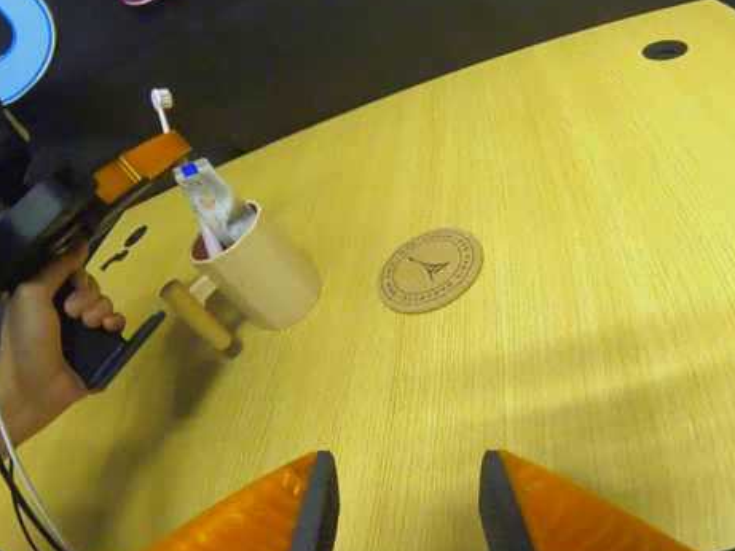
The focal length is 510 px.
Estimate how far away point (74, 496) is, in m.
0.364
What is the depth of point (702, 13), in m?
0.504
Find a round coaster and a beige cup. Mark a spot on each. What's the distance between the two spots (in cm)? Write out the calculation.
Round coaster: pixel (429, 271), depth ≈ 39.4 cm
Beige cup: pixel (259, 268), depth ≈ 39.3 cm
Difference in the image plane ≈ 13.4 cm
Depth difference = 39.4 − 39.3 = 0.1 cm
Distance = √(difference in the image plane² + depth difference²) = √(13.4² + 0.1²) = 13.4 cm
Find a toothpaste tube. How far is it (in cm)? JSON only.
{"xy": [206, 195], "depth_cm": 36.5}
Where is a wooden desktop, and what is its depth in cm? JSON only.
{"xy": [729, 287], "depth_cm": 25.3}
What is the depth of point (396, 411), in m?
0.304
